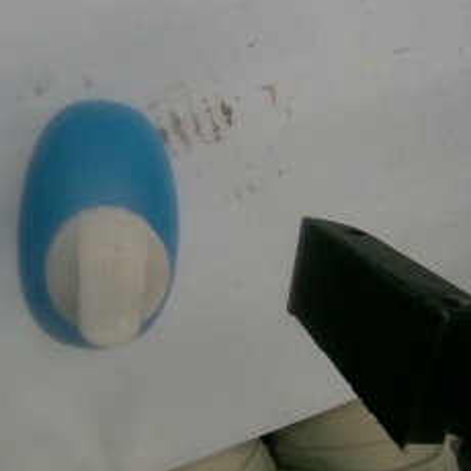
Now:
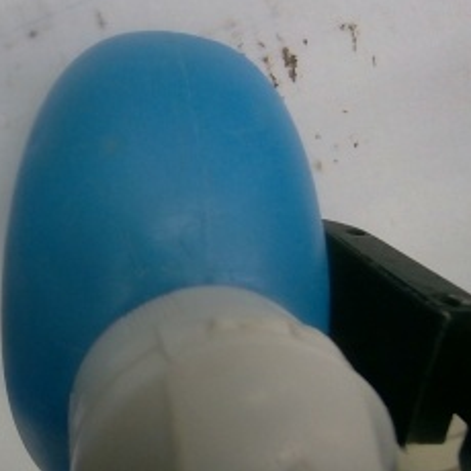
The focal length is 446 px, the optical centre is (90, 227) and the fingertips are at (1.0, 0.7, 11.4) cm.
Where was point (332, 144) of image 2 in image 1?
[262, 172]
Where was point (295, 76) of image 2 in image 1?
[231, 123]
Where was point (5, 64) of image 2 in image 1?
[18, 112]
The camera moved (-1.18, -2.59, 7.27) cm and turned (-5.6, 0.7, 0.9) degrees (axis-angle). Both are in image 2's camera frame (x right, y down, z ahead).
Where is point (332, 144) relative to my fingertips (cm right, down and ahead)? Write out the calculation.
In image 1: (262, 172)
Lens distortion: small
Corrected for the turn = (262, 172) rotated by (5.6, -0.7, -0.9) degrees = (257, 125)
Disparity in x = 257 - 332 = -75 px
Pixels from centre = 257 - 90 = 167 px
Depth = (focal length * move right - pixels from centre * move ahead) / disparity = (446 * (-1.18) - 167 * 7.27) / (-75) = (-526.28 - 1214.09) / (-75) = -1740.37 / (-75) = 23.2 cm
Right of the camera = (x - centre x) * depth / focal length = (332 - 90) * 23.2 / 446 = 12.6 cm
Down from the camera = (y - centre y) * depth / focal length = (144 - 227) * 23.2 / 446 = -4.3 cm
From the fingertips = (right, down, depth) - fingertips = (12.6, -4.3, 23.2) - (1.0, 0.7, 11.4) = (11.6, -5.0, 11.8) cm
Would closing now pinch that exact spot? no
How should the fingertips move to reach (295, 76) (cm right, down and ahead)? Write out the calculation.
In image 1: (231, 123)
Lens distortion: small
Corrected for the turn = (231, 123) rotated by (5.6, -0.7, -0.9) degrees = (227, 74)
Disparity in x = 227 - 295 = -68 px
Pixels from centre = 227 - 90 = 137 px
Depth = (focal length * move right - pixels from centre * move ahead) / disparity = (446 * (-1.18) - 137 * 7.27) / (-68) = (-526.28 - 995.99) / (-68) = -1522.27 / (-68) = 22.4 cm
Right of the camera ~ 10.4 cm
Down from the camera ~ -7.7 cm
From the fingertips = (right, down, depth) - fingertips = (10.4, -7.7, 22.4) - (1.0, 0.7, 11.4) = (9.4, -8.4, 11.0) cm
Would closing now pinch that exact spot? no
